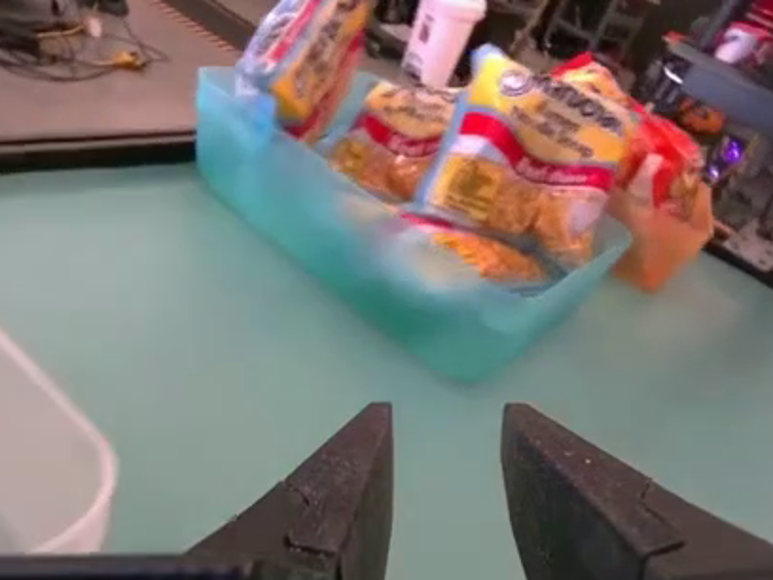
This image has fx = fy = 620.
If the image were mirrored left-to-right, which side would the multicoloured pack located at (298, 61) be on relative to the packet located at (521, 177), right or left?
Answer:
Right.
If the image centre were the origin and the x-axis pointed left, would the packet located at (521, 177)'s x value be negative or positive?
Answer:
Negative.
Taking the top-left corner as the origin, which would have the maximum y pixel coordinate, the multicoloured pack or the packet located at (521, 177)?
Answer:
The packet.
